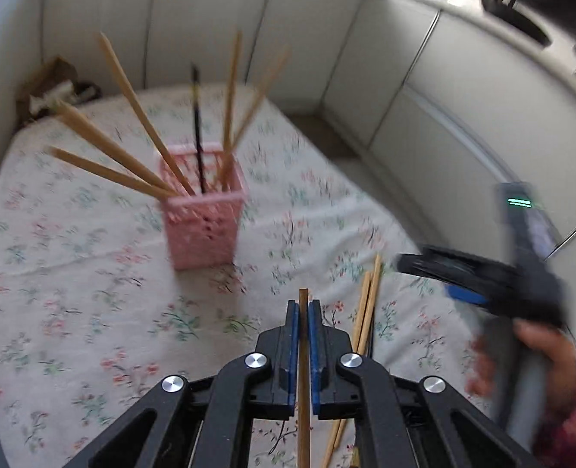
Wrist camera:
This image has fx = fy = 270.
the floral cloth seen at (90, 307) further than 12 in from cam no
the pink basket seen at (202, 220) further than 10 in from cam no
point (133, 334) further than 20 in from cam no
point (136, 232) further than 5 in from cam yes
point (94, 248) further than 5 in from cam yes
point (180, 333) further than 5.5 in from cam yes
